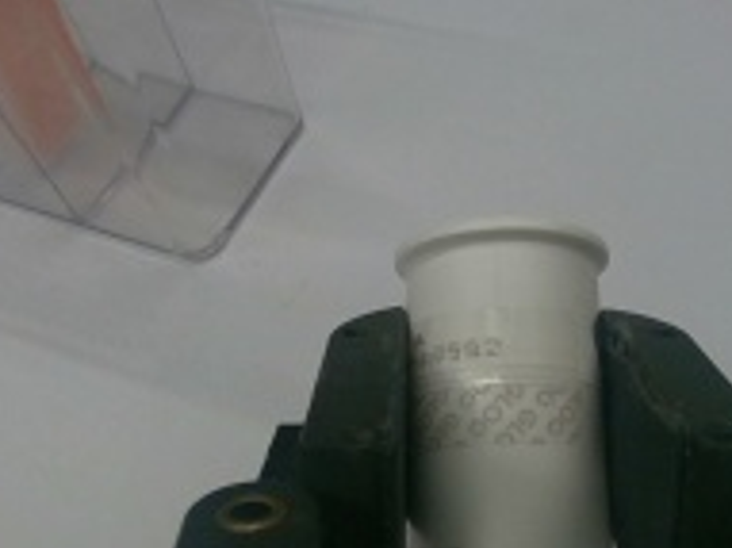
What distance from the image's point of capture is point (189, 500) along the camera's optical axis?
18.7 centimetres

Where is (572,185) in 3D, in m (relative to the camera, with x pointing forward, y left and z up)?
(0.222, -0.056, 0.023)

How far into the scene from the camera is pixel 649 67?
0.244 metres

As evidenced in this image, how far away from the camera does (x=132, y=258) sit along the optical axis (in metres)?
0.234

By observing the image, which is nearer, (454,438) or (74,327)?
(454,438)

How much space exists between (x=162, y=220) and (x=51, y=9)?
2.68 inches

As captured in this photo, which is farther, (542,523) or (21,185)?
(21,185)

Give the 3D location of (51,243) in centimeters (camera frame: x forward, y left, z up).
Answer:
(24.3, 8.8, 0.8)

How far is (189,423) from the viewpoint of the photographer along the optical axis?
0.199m

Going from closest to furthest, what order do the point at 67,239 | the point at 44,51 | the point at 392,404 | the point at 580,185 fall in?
the point at 392,404 → the point at 44,51 → the point at 580,185 → the point at 67,239

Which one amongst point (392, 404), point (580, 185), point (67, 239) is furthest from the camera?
point (67, 239)

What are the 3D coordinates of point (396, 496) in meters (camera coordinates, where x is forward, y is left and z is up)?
(0.075, -0.003, -0.020)

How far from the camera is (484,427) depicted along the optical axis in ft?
0.290

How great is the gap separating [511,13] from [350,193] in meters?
0.086

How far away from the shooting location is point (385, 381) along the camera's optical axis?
86mm

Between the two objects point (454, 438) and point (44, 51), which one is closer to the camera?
point (454, 438)

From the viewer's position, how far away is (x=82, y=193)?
0.223 m

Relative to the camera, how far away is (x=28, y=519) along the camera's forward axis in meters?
0.192

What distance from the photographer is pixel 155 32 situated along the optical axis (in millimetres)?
185

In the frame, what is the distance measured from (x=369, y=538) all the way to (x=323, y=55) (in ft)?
0.716

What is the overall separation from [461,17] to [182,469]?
167 millimetres
